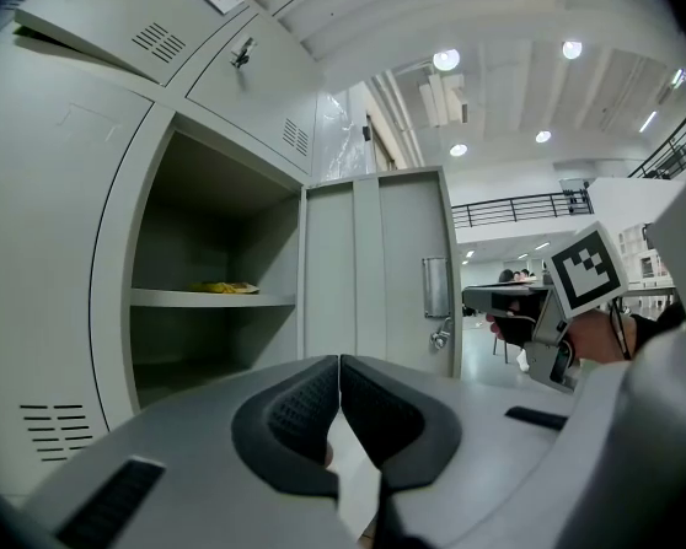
1. how far is it point (343, 307) to point (347, 225)
Answer in inches. Roughly is fine.
5
2. How long would a straight line from point (257, 193) to the open door at (376, 274) be, in inches? Roughly is fine.
12
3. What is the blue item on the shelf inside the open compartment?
The item on the shelf is yellow rather than blue, and it looks like a small packet or crumpled wrapper.
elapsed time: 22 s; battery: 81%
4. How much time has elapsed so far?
22 seconds have elapsed.
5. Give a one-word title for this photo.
Locker
6. What distance is the open door at (376, 274) from the camera at, in inches? Roughly is fine.
11
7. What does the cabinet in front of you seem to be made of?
It seems to be made of painted sheet metal.
